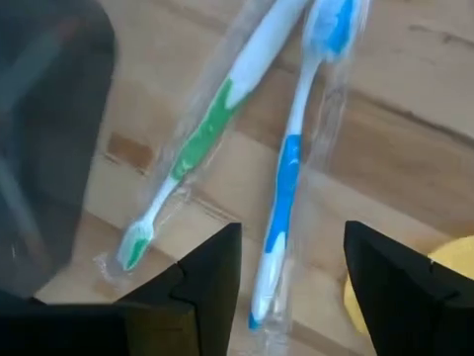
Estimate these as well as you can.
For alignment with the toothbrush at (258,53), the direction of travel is left.
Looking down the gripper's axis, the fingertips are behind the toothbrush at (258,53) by 2 inches.
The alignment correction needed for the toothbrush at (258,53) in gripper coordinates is 1 inch to the left and 2 inches up.
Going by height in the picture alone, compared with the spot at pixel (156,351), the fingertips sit higher.
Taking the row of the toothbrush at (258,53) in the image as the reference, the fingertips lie below it.
